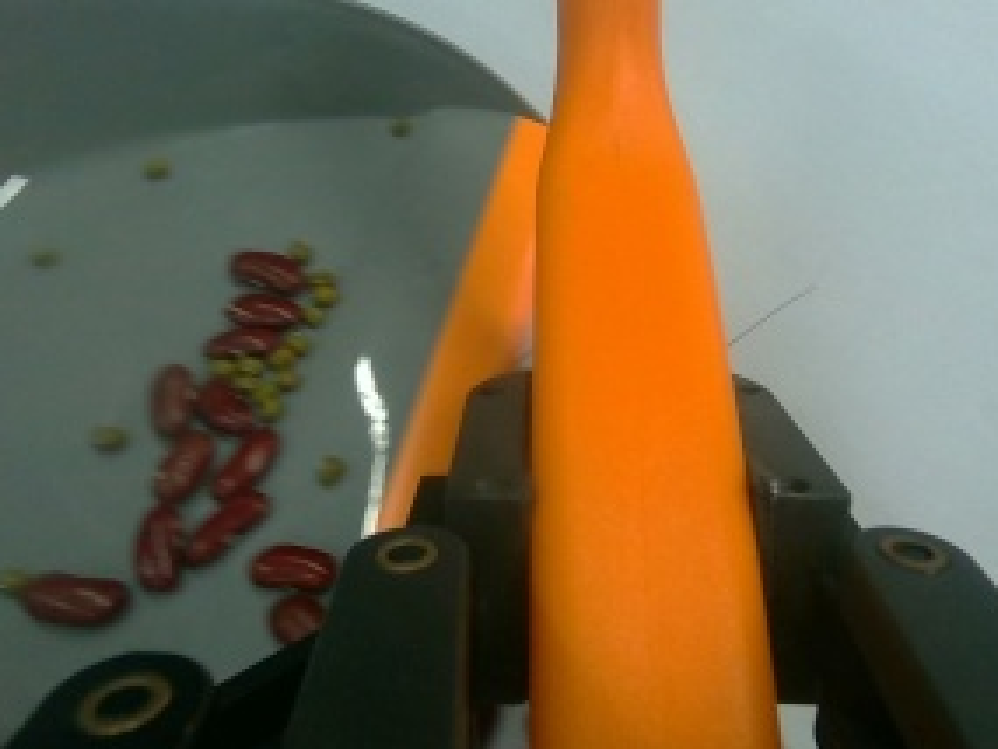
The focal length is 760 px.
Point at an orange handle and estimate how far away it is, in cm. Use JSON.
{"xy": [653, 666], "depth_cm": 6.9}
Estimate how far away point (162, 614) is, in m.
0.14
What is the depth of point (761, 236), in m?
0.19
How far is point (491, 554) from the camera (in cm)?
7.8
